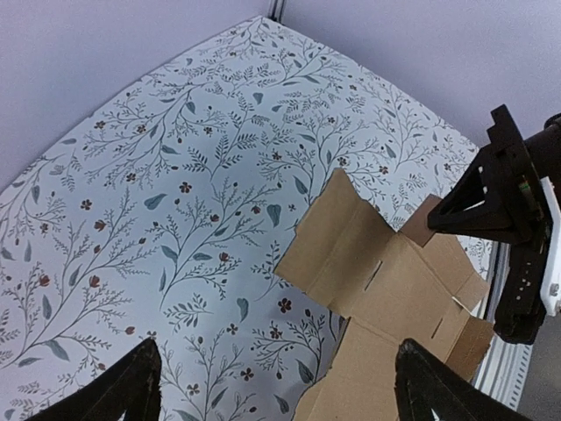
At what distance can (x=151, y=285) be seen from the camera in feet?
1.05

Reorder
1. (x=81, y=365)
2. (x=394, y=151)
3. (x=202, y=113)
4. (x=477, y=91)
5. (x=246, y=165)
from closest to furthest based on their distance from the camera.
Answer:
(x=81, y=365) < (x=246, y=165) < (x=202, y=113) < (x=394, y=151) < (x=477, y=91)

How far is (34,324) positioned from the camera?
0.26 metres

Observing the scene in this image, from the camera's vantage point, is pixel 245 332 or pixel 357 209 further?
pixel 245 332

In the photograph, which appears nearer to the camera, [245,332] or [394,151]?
[245,332]

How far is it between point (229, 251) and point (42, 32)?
1.267 feet

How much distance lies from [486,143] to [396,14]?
1.252ft

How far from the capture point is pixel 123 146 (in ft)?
1.32

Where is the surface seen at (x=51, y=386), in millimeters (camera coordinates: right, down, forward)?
(-263, 209, 233)

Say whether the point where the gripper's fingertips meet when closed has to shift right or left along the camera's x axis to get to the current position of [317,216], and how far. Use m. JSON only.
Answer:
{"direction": "right", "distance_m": 0.025}

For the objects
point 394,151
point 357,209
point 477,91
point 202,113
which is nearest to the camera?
point 357,209

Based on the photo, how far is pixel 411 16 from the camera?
20.58 inches

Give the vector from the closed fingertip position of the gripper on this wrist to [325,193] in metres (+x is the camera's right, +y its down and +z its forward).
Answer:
(0.030, -0.061, 0.097)

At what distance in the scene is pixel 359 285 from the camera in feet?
0.78

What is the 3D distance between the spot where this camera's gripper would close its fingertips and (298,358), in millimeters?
255

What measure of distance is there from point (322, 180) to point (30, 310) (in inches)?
17.50

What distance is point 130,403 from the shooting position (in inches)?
2.79

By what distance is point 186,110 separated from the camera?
1.496 feet

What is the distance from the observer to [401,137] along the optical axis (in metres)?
0.53

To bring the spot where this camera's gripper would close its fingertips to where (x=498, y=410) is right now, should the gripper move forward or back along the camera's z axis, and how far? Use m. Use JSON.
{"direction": "back", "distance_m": 0.046}

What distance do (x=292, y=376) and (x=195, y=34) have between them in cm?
61.9

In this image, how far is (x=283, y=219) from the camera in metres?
0.40

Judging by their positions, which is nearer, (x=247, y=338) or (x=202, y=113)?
(x=247, y=338)

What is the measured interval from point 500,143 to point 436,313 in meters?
0.23

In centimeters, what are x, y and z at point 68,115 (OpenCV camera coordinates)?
(-33.5, -14.5, 38.4)

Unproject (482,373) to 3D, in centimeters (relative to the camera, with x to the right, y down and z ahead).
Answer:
(31.3, 25.6, 33.3)

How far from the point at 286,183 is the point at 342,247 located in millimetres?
222
